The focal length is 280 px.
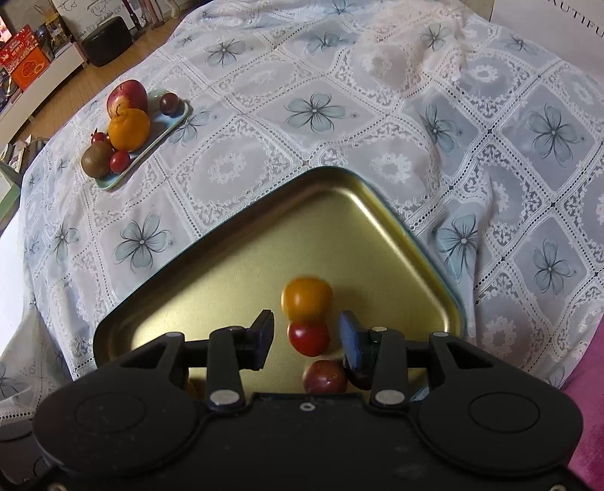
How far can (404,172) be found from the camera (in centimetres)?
26.1

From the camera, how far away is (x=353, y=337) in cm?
10.3

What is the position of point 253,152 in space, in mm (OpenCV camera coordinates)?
(-63, -107, 300)

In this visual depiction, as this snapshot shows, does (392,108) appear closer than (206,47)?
Yes

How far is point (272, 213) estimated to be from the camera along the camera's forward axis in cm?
25.3

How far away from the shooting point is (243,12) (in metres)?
0.480

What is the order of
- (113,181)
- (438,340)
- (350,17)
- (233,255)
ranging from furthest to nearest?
(350,17) > (113,181) > (233,255) > (438,340)

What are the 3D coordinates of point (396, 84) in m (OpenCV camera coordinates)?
(0.115, -0.215, 0.315)

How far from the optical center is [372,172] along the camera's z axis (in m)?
0.265

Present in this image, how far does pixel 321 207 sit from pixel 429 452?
0.775ft

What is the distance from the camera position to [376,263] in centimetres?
24.3

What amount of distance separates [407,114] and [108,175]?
0.424 metres

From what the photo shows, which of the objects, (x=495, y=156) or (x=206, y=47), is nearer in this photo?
(x=495, y=156)

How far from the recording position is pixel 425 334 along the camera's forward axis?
221 millimetres

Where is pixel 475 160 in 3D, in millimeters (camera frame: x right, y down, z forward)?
(199, -104, 284)

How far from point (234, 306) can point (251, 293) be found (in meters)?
0.020

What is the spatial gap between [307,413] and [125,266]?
0.949 feet

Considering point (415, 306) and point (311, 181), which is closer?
point (415, 306)

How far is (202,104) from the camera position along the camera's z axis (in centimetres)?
35.6

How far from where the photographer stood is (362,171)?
0.865 ft

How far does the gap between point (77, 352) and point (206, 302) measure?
20.7cm

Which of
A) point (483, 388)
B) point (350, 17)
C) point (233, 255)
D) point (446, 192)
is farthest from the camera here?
point (350, 17)

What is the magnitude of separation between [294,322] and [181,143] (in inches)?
11.18
